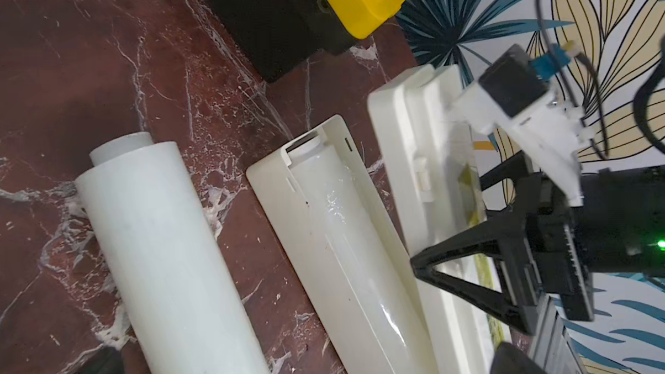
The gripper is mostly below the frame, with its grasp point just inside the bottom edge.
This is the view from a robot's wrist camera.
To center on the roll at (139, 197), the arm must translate left.
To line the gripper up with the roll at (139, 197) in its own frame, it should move 102mm left and 40mm down.
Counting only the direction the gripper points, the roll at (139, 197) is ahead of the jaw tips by 129mm.
